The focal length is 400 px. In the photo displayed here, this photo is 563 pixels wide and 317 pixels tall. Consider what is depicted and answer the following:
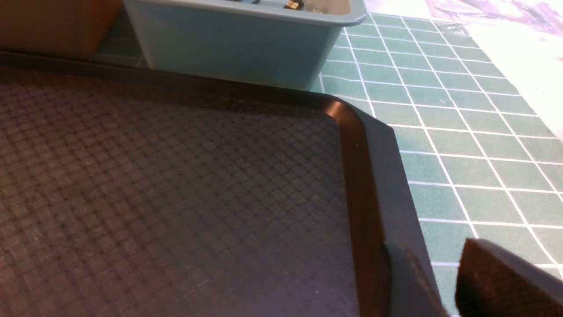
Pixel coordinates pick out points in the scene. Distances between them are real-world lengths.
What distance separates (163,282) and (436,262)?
17.5cm

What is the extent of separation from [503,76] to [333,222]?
0.347 m

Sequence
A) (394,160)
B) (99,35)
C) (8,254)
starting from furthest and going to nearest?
(99,35) > (394,160) > (8,254)

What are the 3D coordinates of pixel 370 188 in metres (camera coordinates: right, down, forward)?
(0.055, 0.015, 0.272)

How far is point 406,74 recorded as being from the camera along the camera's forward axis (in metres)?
0.459

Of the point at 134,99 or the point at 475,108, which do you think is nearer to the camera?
the point at 134,99

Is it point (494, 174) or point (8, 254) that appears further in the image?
point (494, 174)

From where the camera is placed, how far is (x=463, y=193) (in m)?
0.324

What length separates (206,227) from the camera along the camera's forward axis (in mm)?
253

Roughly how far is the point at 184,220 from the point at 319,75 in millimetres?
241

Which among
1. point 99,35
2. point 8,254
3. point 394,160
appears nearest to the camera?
point 8,254

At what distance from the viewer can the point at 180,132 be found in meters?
0.318

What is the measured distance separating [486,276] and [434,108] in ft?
1.111

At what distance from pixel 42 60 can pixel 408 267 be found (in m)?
0.377

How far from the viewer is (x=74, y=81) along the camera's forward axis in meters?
0.349

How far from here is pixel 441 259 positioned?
0.272m

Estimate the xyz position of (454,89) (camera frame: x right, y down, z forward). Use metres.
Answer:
(0.183, -0.085, 0.446)

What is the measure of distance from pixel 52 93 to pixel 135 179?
12.8 centimetres

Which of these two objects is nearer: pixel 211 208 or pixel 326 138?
pixel 211 208

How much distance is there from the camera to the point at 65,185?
263 mm

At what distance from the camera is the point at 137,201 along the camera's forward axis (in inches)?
10.30

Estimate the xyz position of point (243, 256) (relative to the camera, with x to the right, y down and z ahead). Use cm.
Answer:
(-2.8, 5.5, 24.1)

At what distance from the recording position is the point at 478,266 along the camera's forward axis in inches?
4.06
